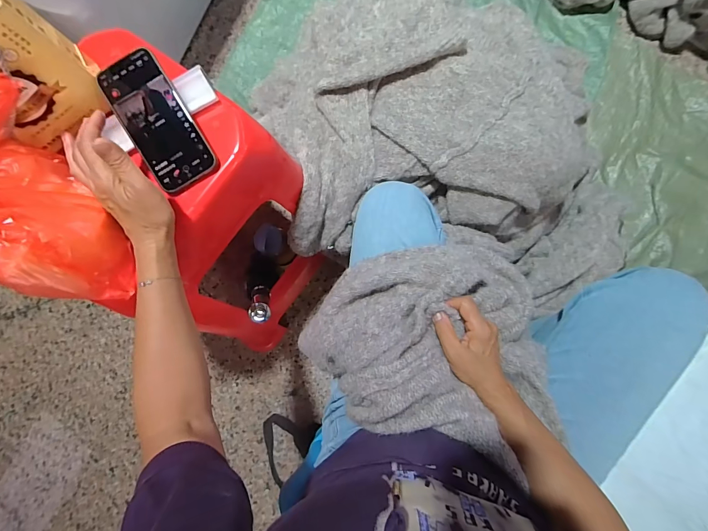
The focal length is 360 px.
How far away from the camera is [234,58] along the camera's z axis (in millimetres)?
1003

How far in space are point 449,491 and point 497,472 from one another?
93mm

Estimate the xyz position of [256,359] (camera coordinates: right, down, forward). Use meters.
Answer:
(-0.238, 0.230, 0.879)

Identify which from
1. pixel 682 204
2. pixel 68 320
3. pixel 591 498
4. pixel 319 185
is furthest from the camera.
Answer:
pixel 68 320

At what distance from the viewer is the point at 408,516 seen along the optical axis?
29.2cm

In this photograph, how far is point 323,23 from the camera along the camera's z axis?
686 millimetres

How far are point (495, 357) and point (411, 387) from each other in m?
0.12

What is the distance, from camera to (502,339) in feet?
1.68

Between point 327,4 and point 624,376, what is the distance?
809 mm

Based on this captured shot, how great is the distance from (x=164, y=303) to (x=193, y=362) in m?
0.07

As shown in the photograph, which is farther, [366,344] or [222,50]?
[222,50]

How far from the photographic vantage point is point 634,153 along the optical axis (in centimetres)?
83.7

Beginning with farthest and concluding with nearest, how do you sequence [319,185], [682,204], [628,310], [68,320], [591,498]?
[68,320] > [682,204] > [319,185] > [628,310] > [591,498]

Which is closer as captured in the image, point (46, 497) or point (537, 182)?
point (537, 182)

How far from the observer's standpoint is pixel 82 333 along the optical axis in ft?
3.03

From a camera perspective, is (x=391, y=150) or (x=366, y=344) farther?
(x=391, y=150)

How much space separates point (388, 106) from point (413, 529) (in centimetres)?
58.0

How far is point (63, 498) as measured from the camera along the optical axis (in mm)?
852

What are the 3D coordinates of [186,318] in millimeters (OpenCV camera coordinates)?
(-187, 59, 401)

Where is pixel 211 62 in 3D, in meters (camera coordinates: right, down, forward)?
(-0.405, -0.578, 1.019)

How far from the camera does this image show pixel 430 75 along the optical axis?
1.978 feet

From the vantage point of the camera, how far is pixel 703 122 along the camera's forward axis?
815mm

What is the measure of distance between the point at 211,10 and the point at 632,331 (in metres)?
1.27
